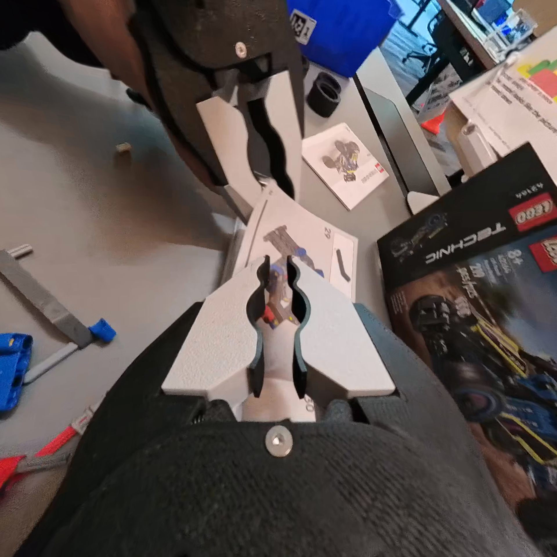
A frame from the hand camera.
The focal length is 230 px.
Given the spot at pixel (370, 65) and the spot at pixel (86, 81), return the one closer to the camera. The spot at pixel (86, 81)
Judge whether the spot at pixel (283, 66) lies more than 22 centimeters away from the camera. No
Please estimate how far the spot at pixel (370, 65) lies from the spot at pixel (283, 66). ~54.1 centimeters
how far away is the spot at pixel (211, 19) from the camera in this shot ~10.5 centimeters
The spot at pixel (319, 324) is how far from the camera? ~8.4 centimeters
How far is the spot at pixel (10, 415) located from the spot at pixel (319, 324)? ~14.7 centimeters
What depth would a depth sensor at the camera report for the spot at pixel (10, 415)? ~10.7 centimeters
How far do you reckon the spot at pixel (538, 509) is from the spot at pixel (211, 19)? ~31.2 centimeters
